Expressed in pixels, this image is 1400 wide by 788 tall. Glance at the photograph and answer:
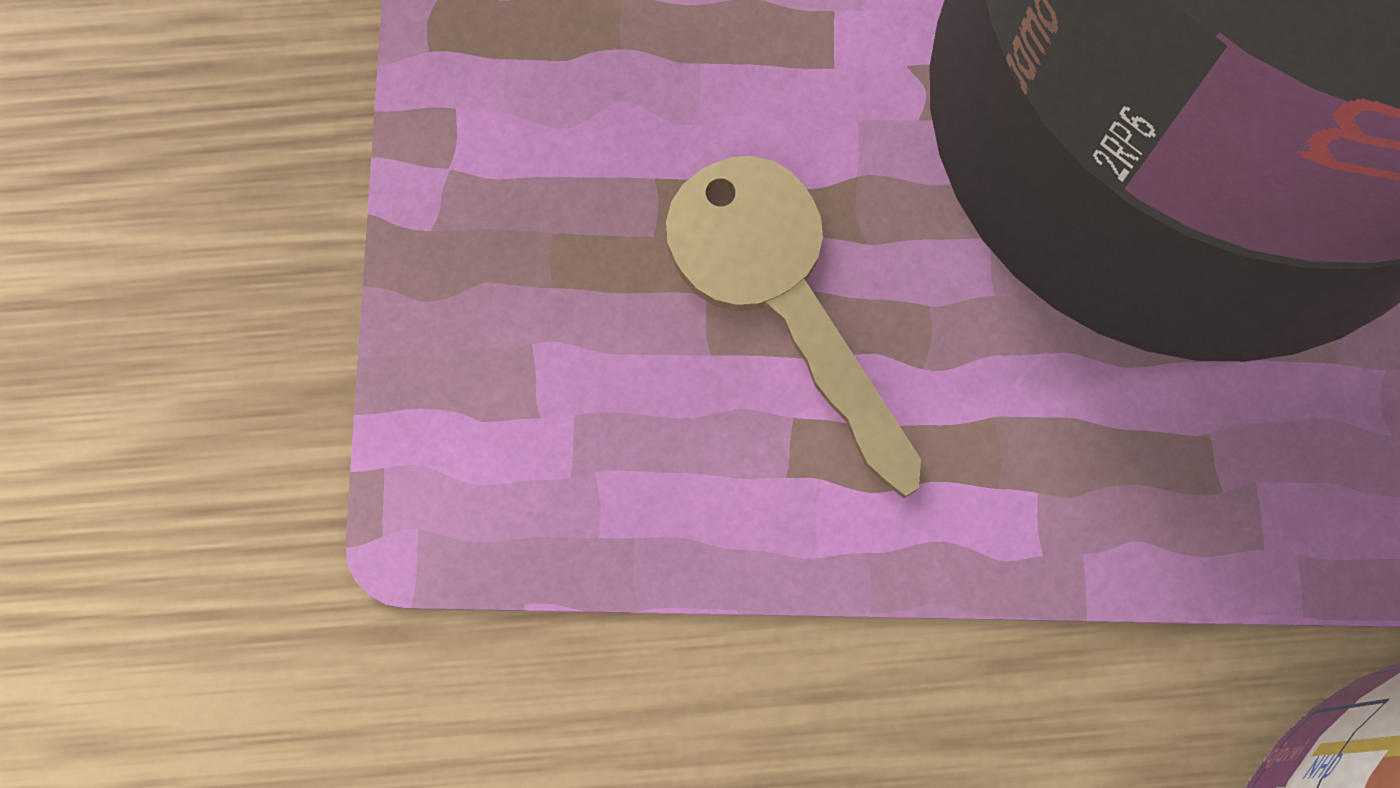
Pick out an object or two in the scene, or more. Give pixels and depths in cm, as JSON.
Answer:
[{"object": "key", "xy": [773, 274], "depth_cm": 22.4}]

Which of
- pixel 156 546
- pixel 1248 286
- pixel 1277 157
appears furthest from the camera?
pixel 156 546

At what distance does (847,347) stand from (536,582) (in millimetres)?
50

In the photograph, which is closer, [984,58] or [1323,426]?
[984,58]

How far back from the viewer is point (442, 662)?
0.706ft

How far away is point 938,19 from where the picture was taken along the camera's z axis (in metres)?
0.23

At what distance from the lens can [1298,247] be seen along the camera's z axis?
0.18 m

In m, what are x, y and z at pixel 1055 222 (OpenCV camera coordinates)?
(0.043, -0.021, 0.205)

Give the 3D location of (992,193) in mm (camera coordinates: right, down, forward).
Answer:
(37, -25, 216)

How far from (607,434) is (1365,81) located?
108mm

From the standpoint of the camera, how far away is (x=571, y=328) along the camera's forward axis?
0.23 m

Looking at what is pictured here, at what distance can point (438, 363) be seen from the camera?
0.22 metres

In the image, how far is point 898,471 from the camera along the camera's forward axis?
21.8cm

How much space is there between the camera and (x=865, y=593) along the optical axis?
0.22 m

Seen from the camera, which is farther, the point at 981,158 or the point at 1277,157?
the point at 981,158

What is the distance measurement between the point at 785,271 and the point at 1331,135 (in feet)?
0.27

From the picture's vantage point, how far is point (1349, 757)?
0.595 ft

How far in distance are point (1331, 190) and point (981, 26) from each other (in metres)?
0.05
